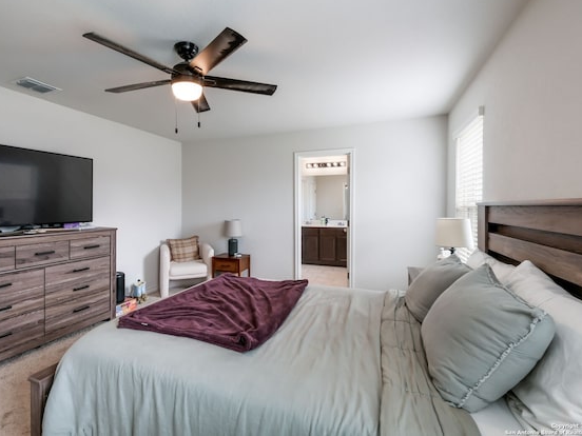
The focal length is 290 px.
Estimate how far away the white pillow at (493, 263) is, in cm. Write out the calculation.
Endpoints: (469, 256), (509, 274)
True size ~ 27.3 cm
Size in the image = sqrt((509 - 469)**2 + (274 - 256)**2) = 44 px
Distance from the camera = focal length * true size / size in the image = 290 * 27.3 / 44 = 179.9 cm
